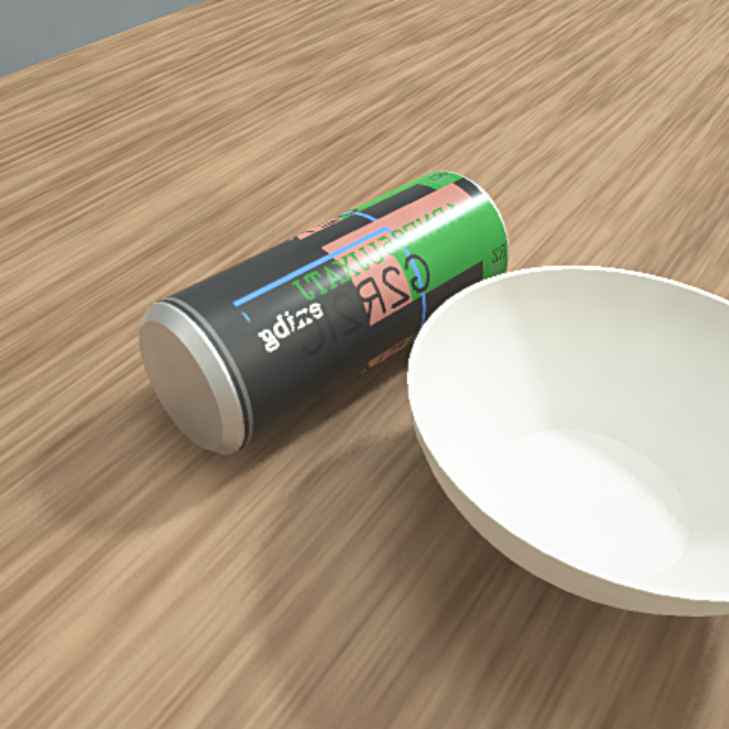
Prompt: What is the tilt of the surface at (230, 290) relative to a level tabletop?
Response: 1°

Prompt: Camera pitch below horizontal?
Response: 43°

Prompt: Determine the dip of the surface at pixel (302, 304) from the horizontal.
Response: 34°

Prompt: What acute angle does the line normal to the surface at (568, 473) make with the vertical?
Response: 0°

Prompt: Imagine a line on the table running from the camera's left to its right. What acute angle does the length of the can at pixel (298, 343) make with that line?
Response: 45°

